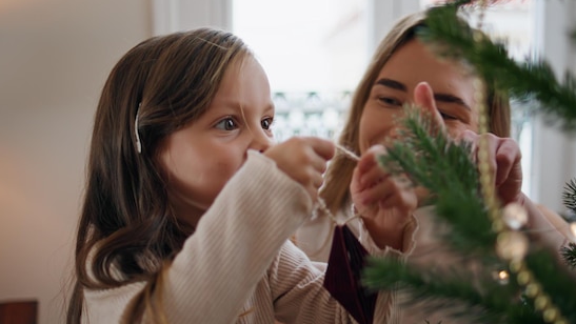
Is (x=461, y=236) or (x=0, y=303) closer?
(x=461, y=236)

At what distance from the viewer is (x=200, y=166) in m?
0.90

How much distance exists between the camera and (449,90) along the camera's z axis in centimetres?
114

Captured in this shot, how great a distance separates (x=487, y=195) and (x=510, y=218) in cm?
3

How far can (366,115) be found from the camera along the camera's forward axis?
1.22m

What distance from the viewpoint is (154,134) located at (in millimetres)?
956

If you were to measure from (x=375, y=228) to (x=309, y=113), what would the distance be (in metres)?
1.37

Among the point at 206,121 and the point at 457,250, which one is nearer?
the point at 457,250

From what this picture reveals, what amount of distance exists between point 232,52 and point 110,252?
1.03 ft

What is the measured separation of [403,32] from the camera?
48.6 inches

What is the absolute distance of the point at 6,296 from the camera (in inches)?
77.1

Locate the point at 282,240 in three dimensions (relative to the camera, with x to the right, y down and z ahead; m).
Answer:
(-0.01, 0.08, 0.70)

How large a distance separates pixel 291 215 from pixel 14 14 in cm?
145

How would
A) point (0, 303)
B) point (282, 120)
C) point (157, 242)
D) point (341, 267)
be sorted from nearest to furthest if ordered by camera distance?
point (341, 267)
point (157, 242)
point (0, 303)
point (282, 120)

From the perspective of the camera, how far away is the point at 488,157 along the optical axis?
1.70ft

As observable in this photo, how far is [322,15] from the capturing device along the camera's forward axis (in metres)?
2.23

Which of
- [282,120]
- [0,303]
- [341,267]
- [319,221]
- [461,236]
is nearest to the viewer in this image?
[461,236]

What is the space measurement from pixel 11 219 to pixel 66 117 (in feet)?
1.04

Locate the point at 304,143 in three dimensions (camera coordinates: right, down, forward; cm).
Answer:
(2, -2, 73)

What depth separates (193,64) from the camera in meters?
0.95

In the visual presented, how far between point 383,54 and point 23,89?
107 cm

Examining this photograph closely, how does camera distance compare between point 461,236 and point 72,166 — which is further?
point 72,166

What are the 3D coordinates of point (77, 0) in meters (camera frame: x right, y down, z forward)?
(-0.56, -0.43, 1.91)
